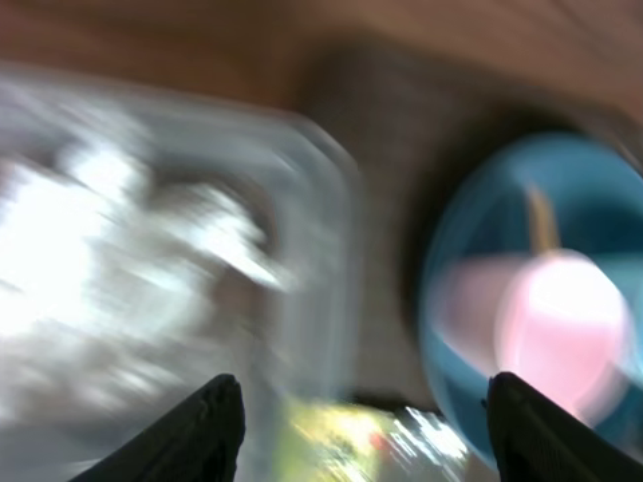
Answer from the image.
Taking depth into account, what's the distance between pixel 632,193 and the paper at 62,268, in inches? Leave out the unit.
Answer:
12.9
between the paper at 62,268 and pixel 632,193 which is further from camera
Answer:
pixel 632,193
Give the depth of pixel 555,220 relative to the camera. (in inches) Leave out the unit.
Answer:
11.5
What's the depth of pixel 290,86 in this frame, in inches? Leave out the unit.
Answer:
9.5
closest to cam between pixel 227,288 and pixel 177,447?
Answer:
pixel 177,447
Can you tell how far pixel 602,277 is from the camera, in inches? Leave out the unit.
Answer:
7.9
